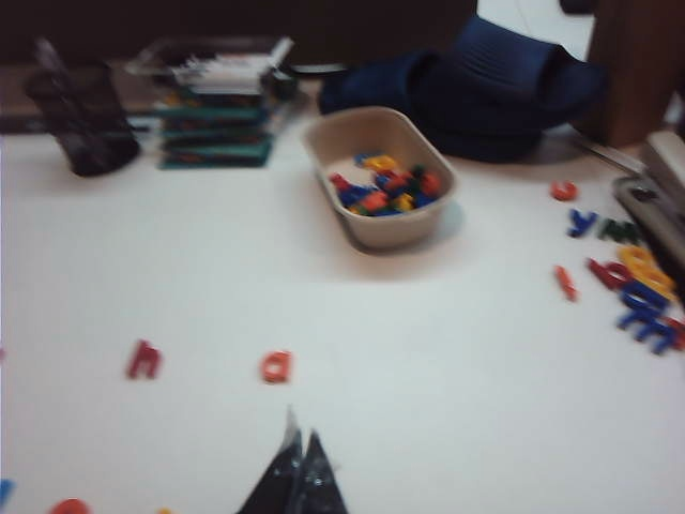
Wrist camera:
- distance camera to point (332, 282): 41 cm
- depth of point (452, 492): 28 cm
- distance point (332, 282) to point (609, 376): 21 cm
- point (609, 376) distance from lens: 33 cm
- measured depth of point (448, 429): 31 cm
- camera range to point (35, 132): 67 cm
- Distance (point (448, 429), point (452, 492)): 4 cm
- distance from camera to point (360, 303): 39 cm
